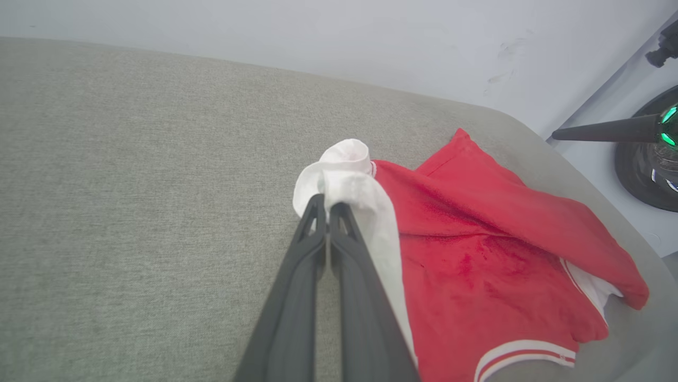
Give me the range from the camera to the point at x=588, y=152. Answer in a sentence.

Its depth is about 96.3 cm.

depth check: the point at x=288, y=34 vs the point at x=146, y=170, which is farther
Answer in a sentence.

I'd go with the point at x=288, y=34.

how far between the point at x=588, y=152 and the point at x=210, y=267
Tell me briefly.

roughly 131.7 cm

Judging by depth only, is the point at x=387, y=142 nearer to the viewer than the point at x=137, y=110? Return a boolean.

false

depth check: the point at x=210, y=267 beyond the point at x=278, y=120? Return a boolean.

false

